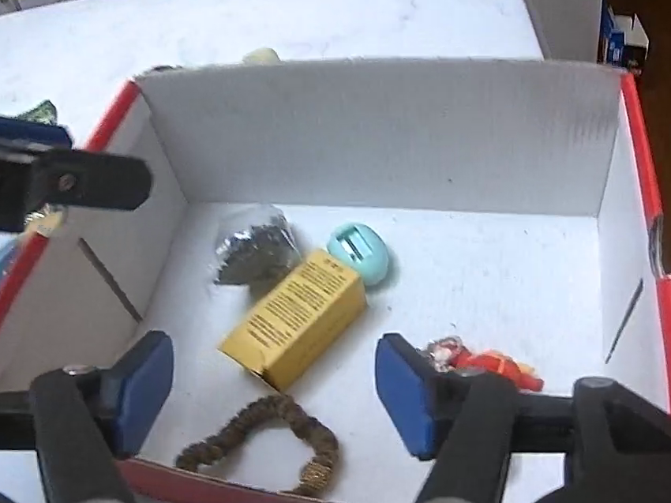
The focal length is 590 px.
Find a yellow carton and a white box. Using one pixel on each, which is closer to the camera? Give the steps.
Yellow carton: pixel (298, 320), depth ≈ 28.7 cm
White box: pixel (369, 136), depth ≈ 32.5 cm
Depths: 28.7 < 32.5
Closer to the camera: yellow carton
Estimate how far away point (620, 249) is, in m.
0.247
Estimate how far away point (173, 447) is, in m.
0.286
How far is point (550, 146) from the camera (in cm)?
29.1
